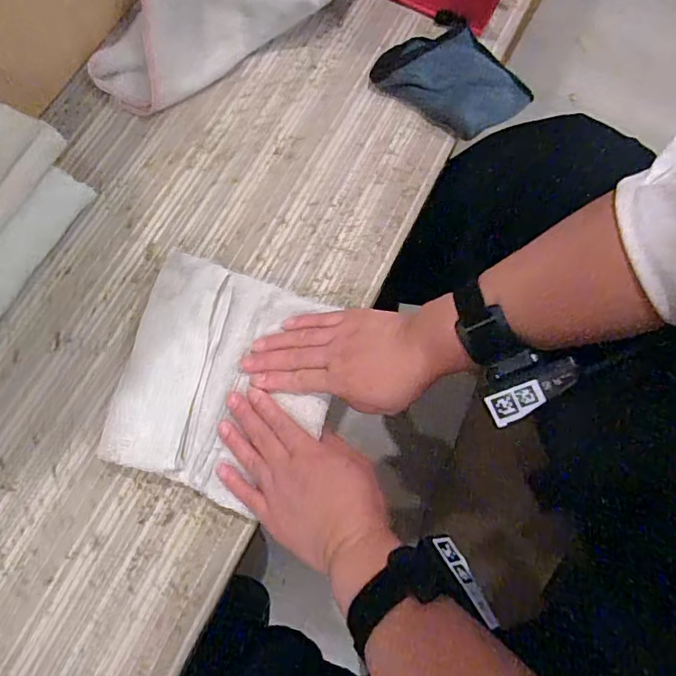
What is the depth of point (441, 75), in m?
0.528
